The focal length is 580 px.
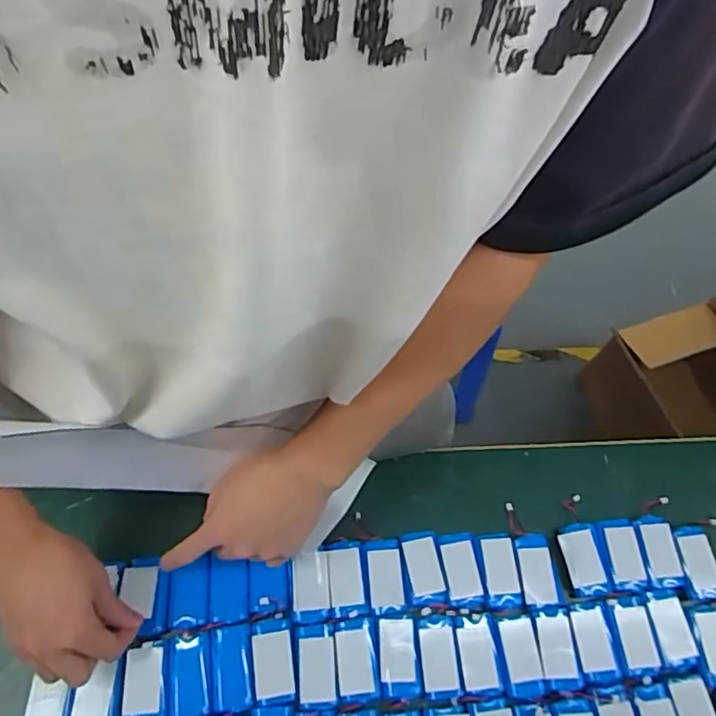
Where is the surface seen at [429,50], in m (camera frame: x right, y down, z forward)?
(0.024, -0.104, 0.197)

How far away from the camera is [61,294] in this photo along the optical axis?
271mm

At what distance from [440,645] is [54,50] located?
1.720 ft

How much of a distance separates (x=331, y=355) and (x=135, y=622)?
0.312 m

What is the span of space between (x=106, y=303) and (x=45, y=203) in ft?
0.235

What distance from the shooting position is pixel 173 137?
0.200m

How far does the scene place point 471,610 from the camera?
1.776 feet

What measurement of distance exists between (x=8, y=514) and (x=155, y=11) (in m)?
0.380

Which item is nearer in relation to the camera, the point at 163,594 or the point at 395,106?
the point at 395,106

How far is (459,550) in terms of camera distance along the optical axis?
560 mm

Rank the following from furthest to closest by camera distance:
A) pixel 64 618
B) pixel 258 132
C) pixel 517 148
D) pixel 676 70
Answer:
1. pixel 64 618
2. pixel 676 70
3. pixel 517 148
4. pixel 258 132

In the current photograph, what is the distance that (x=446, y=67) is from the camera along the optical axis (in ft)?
0.663

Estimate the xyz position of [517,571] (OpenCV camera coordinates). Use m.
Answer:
(0.154, 0.205, 0.558)

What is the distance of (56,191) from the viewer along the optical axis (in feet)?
0.701

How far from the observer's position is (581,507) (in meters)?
0.595

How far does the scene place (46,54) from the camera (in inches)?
6.74

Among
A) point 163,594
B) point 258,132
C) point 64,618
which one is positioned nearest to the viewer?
point 258,132

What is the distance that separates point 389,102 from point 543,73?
0.059 m

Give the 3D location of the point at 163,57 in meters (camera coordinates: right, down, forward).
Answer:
(-0.060, -0.093, 0.180)

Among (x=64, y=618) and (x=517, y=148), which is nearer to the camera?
(x=517, y=148)

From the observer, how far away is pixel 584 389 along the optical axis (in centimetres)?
138.8

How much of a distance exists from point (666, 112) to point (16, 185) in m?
0.298
